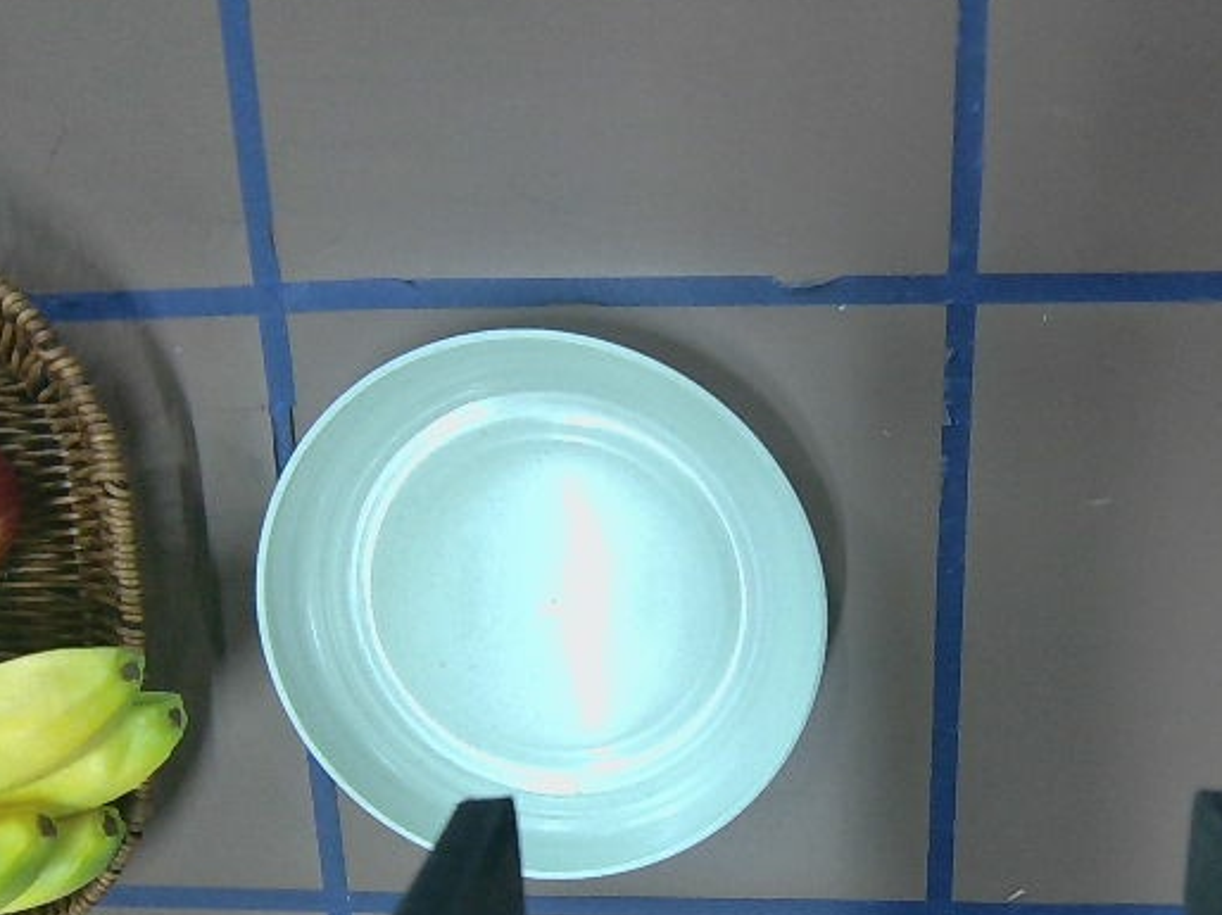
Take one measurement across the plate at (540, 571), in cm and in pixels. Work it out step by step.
True size ~ 19.8 cm
Edges: (264, 522), (819, 680)
Size in pixels = sqrt((819 - 264)**2 + (680 - 522)**2) = 577 px
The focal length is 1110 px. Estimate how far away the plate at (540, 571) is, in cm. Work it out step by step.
Distance = focal length * true size / size in pixels = 1110 * 19.8 / 577 = 38.1 cm
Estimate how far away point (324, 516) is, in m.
0.389
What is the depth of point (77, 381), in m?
0.360
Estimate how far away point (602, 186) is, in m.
0.372
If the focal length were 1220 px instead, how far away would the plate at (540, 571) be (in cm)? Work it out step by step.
Distance = focal length * true size / size in pixels = 1220 * 19.8 / 577 = 41.9 cm
